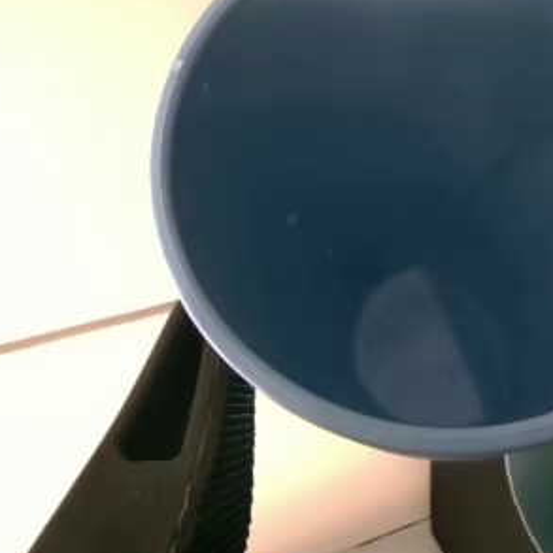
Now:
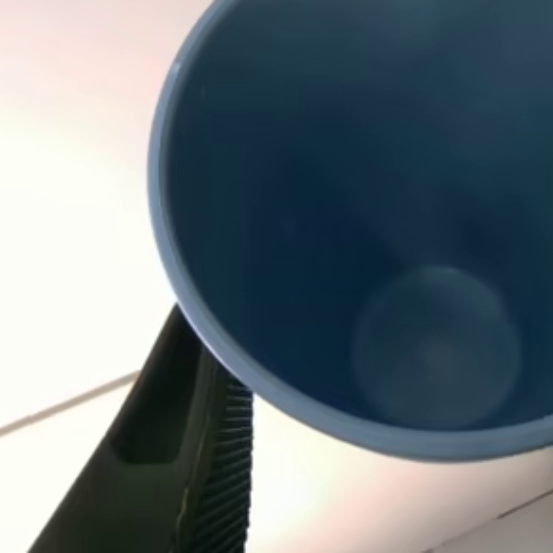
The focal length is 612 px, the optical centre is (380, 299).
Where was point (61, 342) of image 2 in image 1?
out of view
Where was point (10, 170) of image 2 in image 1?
out of view
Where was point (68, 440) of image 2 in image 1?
out of view
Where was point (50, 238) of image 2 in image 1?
out of view
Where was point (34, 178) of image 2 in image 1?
out of view
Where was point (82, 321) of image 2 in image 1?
out of view
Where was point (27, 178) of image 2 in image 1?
out of view
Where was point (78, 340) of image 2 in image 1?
out of view
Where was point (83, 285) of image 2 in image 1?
out of view
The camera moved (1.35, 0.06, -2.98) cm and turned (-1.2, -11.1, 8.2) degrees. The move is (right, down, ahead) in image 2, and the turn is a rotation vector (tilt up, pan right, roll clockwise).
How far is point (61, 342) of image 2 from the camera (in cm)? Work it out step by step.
Same point in image 1: out of view, so can't triangulate
Estimated depth ~ 49.9 cm
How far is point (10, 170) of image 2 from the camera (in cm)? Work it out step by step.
Same point in image 1: out of view, so can't triangulate
Estimated depth ~ 42.0 cm
